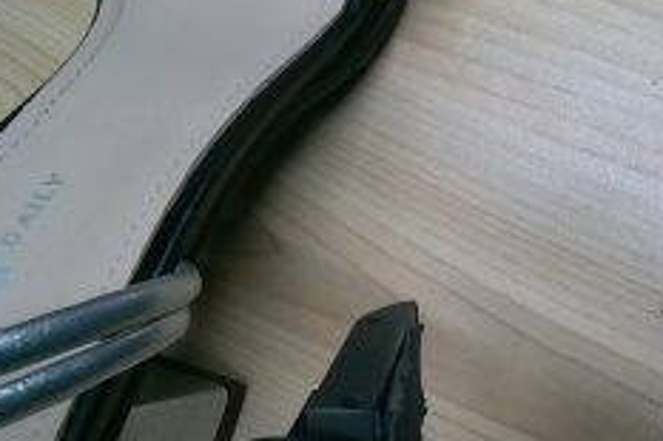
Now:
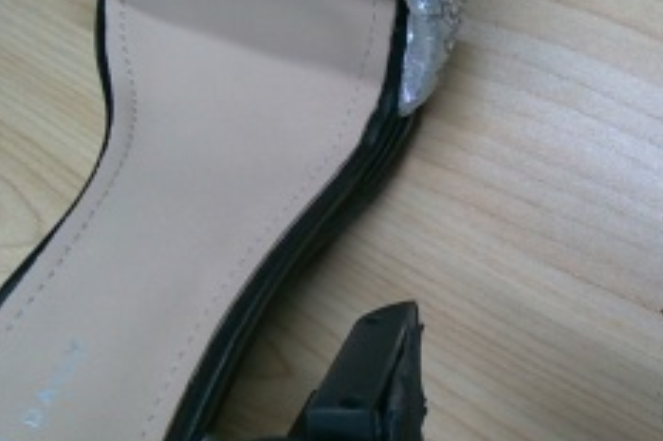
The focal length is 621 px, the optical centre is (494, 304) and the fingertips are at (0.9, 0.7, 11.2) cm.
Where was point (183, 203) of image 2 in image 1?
[166, 62]
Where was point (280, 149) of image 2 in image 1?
[262, 15]
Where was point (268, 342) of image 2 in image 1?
[256, 218]
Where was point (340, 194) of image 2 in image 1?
[322, 55]
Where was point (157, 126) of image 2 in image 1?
[146, 0]
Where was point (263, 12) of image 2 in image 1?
out of view
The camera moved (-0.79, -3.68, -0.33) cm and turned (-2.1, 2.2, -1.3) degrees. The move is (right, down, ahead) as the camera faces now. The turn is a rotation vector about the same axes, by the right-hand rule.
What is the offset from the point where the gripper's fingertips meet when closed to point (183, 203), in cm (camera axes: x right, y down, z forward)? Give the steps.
In image 1: (166, 62)
Lens distortion: small
Without the rotation = (166, 62) rotated by (2.1, -2.2, 1.3) degrees = (136, 22)
Shift in y = 22 − 203 = -181 px
Pixels from centre = 22 − 304 = -282 px
Depth = (focal length × move down − pixels from centre × move ahead) / shift = (621 × (-3.68) − (-282) × (-0.33)) / (-181) = (-2285.28 − 93.06) / (-181) = -2378.34 / (-181) = 13.1 cm
Right of the camera = (x − centre x) × depth / focal length = (183 − 494) × 13.1 / 621 = -6.6 cm
Down from the camera = (y − centre y) × depth / focal length = (203 − 304) × 13.1 / 621 = -2.1 cm
Offset = (right, down, depth) − fingertips = (-6.6, -2.1, 13.1) − (0.9, 0.7, 11.2) = (-7.5, -2.8, 1.9) cm
If I closed now, would that point be between the fingertips? no
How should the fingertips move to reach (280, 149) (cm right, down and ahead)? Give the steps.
In image 1: (262, 15)
Lens distortion: small
Without the rotation = (262, 15) rotated by (2.1, -2.2, 1.3) degrees = (237, -24)
Shift in y = -24 − 149 = -173 px
Pixels from centre = -24 − 304 = -328 px
Depth = (focal length × move down − pixels from centre × move ahead) / shift = (621 × (-3.68) − (-328) × (-0.33)) / (-173) = (-2285.28 − 108.24) / (-173) = -2393.52 / (-173) = 13.8 cm
Right of the camera = (x − centre x) × depth / focal length = (280 − 494) × 13.8 / 621 = -4.8 cm
Down from the camera = (y − centre y) × depth / focal length = (149 − 304) × 13.8 / 621 = -3.4 cm
Offset = (right, down, depth) − fingertips = (-4.8, -3.4, 13.8) − (0.9, 0.7, 11.2) = (-5.7, -4.1, 2.6) cm
If I closed now, would that point be between the fingertips? no
